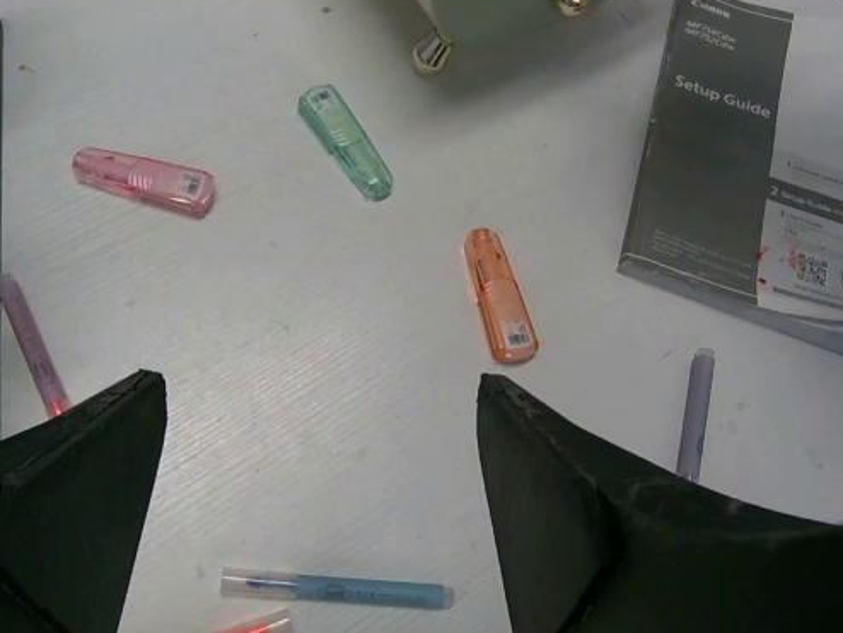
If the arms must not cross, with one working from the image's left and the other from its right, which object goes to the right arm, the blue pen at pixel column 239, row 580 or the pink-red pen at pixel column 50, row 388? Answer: the blue pen
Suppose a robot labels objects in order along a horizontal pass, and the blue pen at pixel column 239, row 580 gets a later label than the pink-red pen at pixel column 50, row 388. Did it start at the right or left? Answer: left
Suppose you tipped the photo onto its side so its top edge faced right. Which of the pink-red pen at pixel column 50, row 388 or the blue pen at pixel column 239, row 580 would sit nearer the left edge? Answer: the blue pen
